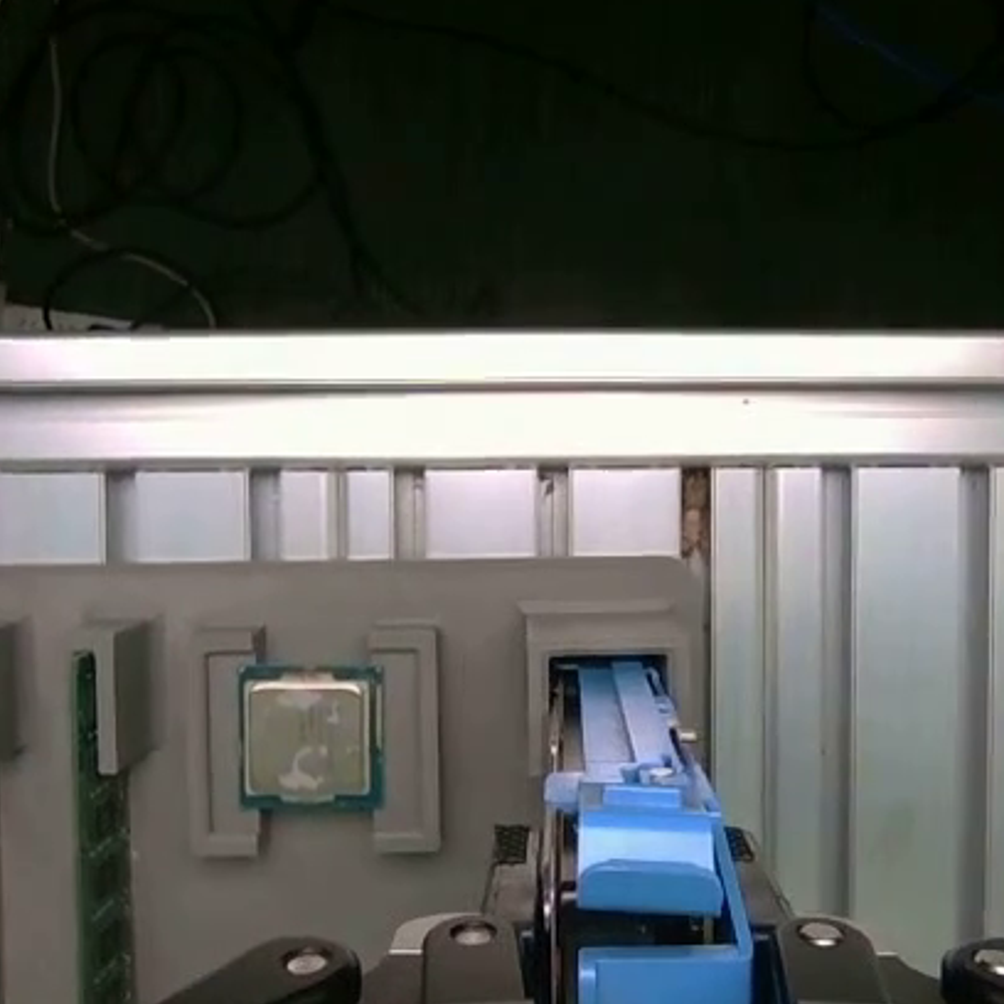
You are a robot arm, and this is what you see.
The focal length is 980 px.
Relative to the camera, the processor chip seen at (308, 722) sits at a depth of 247 millimetres.
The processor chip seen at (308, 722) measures 34 millimetres across.
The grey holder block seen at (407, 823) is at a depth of 253 millimetres.
